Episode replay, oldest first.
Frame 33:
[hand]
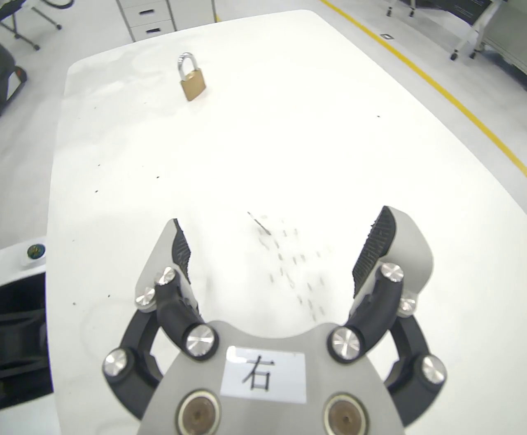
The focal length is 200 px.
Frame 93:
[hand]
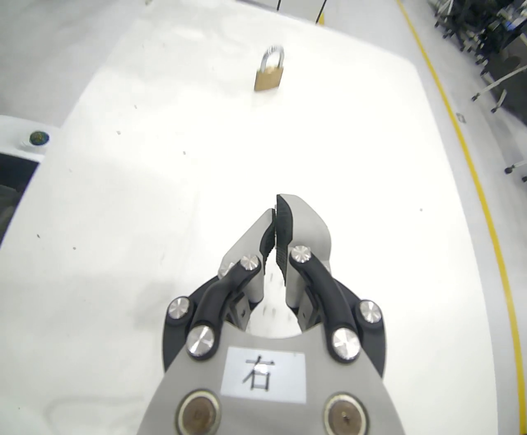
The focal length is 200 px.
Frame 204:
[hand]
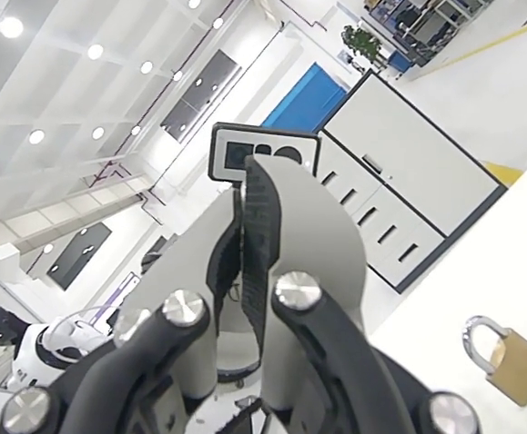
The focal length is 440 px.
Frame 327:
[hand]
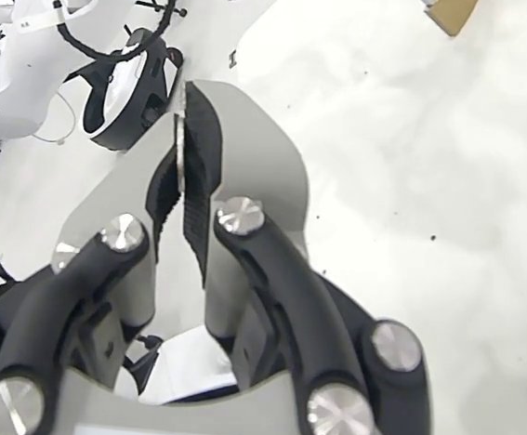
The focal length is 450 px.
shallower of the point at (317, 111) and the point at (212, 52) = The point at (317, 111).
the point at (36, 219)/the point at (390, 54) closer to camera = The point at (390, 54).
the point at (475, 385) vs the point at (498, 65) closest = The point at (475, 385).
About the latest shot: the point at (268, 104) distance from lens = 19 inches.
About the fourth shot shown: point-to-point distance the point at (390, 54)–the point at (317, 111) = 3 inches.
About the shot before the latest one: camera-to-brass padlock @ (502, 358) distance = 13 inches.
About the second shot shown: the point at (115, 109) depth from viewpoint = 10 inches.
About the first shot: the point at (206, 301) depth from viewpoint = 7 inches.
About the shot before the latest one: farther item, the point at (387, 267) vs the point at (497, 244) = The point at (387, 267).
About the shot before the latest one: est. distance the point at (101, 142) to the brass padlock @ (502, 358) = 260 inches.
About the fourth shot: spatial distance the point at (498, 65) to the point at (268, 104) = 9 inches.
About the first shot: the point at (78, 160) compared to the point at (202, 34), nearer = The point at (78, 160).
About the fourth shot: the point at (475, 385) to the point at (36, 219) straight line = 122 inches.
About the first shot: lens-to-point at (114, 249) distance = 8 inches.
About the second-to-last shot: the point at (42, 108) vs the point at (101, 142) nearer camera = The point at (42, 108).
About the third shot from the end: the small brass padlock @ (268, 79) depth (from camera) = 11 inches.
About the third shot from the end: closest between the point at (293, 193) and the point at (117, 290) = The point at (117, 290).
